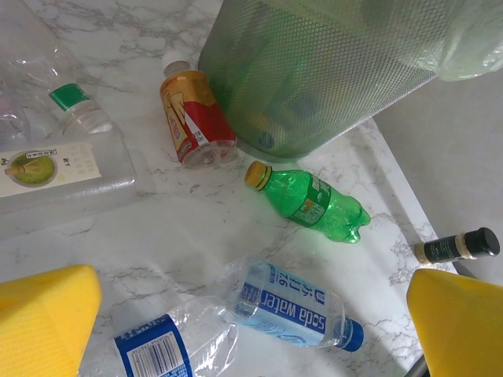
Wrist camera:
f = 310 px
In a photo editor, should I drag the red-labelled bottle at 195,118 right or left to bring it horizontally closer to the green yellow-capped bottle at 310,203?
Right
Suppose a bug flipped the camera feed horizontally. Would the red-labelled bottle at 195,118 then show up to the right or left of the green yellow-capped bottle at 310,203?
Right
